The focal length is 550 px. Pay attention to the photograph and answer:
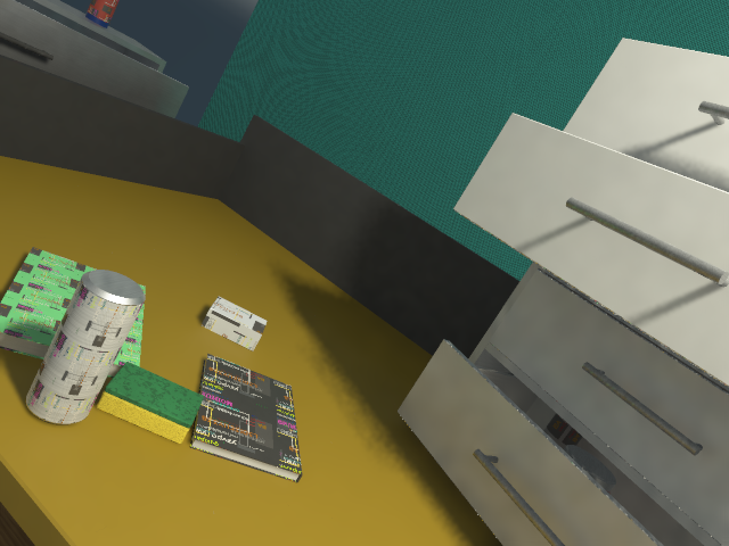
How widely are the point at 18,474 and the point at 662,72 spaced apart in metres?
0.753

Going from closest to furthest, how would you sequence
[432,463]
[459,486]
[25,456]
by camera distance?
[25,456]
[459,486]
[432,463]

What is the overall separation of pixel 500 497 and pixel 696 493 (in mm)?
212

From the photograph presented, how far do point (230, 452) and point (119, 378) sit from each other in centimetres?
13.2

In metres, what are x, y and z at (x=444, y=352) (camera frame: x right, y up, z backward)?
(0.116, -0.115, -0.797)

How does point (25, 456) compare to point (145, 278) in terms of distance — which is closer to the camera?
point (25, 456)

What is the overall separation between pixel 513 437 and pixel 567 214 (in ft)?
0.946

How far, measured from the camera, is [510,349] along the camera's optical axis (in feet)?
2.714

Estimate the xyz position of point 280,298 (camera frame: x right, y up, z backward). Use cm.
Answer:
(-16.1, -4.9, -105.5)

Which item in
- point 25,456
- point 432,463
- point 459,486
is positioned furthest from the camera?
point 432,463

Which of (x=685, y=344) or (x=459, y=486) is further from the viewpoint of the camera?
(x=459, y=486)

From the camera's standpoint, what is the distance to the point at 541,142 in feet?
2.028

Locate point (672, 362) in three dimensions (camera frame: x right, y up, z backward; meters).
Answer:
(0.369, -0.107, -0.658)

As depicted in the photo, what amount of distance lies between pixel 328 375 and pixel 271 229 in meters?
0.650

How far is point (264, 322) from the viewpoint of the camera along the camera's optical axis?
83.2 cm

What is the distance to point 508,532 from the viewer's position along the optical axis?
65.1cm

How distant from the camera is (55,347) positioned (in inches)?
18.07

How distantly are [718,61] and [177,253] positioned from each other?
83.9 centimetres

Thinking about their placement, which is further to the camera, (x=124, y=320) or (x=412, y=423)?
(x=412, y=423)

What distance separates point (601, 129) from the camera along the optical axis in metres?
0.677

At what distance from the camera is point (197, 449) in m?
0.544

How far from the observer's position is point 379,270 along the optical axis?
1.295 meters

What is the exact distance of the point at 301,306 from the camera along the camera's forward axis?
3.529ft
